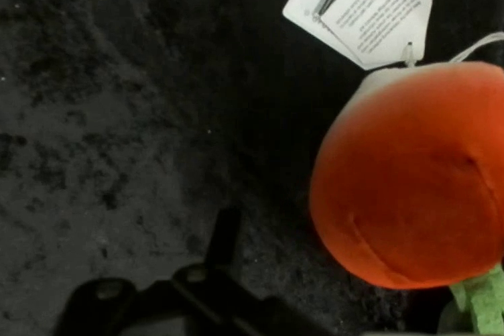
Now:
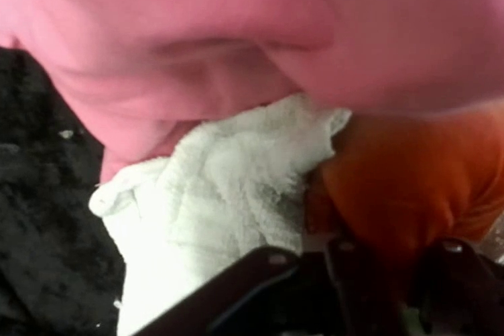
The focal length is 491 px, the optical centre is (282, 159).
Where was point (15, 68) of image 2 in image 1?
out of view
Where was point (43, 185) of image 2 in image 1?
out of view
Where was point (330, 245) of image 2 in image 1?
on the gripper
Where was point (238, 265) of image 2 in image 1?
on the gripper
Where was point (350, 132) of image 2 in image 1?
out of view
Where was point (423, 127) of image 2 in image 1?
out of view
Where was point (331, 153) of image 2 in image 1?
out of view
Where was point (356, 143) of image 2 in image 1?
out of view
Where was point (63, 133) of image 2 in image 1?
out of view
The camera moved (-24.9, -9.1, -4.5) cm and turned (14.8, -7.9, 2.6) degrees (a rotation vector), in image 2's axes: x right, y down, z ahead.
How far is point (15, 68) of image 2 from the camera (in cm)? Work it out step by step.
Same point in image 1: out of view, so can't triangulate
Depth ≈ 20.7 cm
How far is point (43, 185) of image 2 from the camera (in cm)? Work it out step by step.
Same point in image 1: out of view, so can't triangulate
Depth ≈ 21.5 cm
